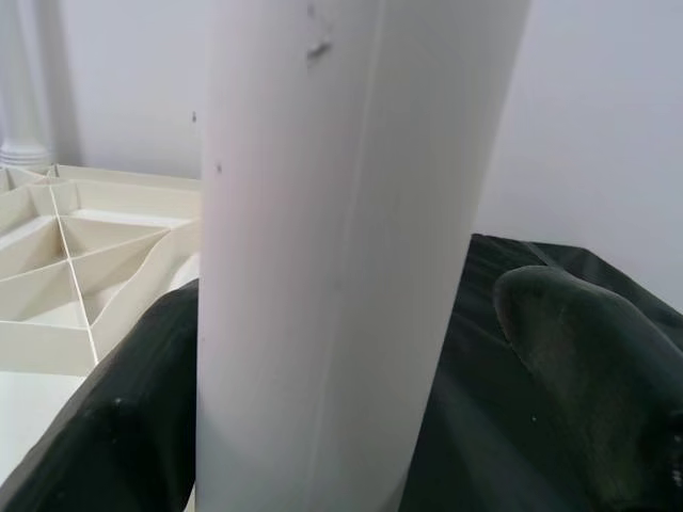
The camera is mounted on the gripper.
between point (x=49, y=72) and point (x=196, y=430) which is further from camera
Point (x=49, y=72) is the farther one.
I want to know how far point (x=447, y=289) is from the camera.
7.6 centimetres from the camera.
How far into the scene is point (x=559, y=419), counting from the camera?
7.6 centimetres.
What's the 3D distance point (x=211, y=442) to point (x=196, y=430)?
Looks like 0.4 centimetres.
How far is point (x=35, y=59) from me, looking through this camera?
Depth: 51.3 centimetres.
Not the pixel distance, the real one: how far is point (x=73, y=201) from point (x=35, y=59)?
It comes to 16.9 centimetres.
